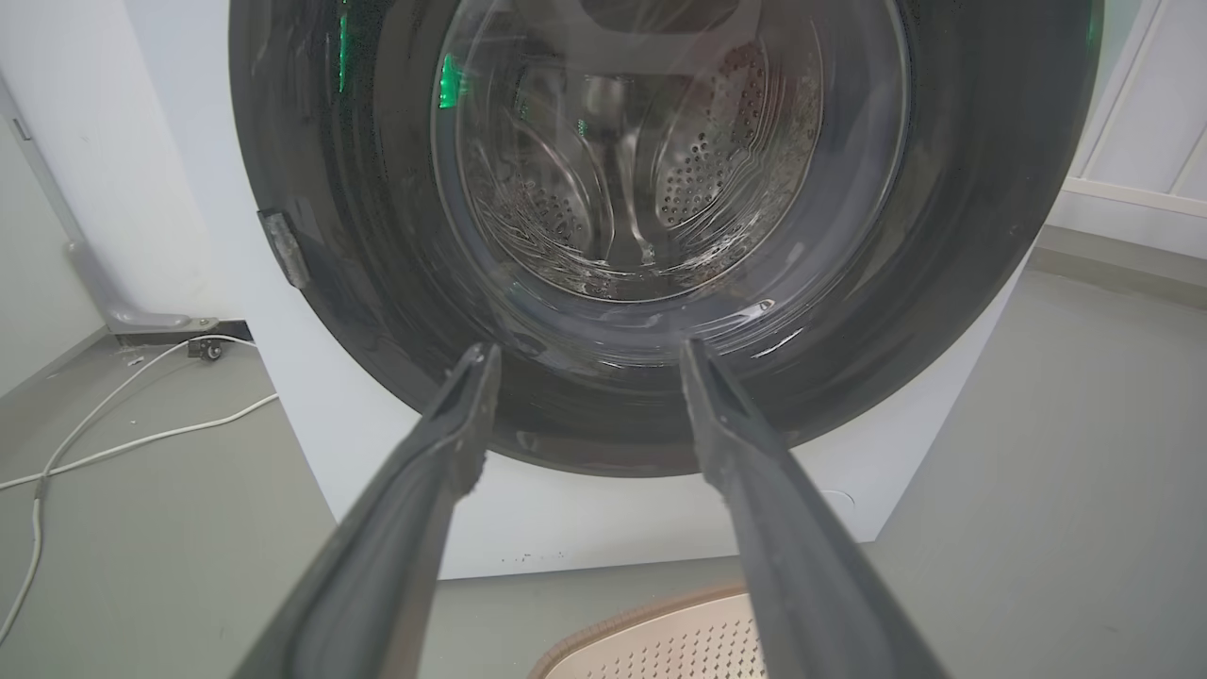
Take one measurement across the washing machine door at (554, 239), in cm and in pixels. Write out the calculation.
Real span ≈ 48.1 cm
Opposite edges: (267, 239), (1033, 239)
Apparent span = 1033 - 267 = 766 px
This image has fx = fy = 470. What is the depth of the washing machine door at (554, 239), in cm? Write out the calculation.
Distance = focal length × real span / apparent span = 470 × 48.1 / 766 = 29.5 cm
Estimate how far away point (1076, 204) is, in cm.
138.0
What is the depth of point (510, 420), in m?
0.358
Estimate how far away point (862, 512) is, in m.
0.527
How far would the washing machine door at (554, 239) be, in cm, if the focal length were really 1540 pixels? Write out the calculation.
Distance = focal length × real span / apparent span = 1540 × 48.1 / 766 = 96.7 cm
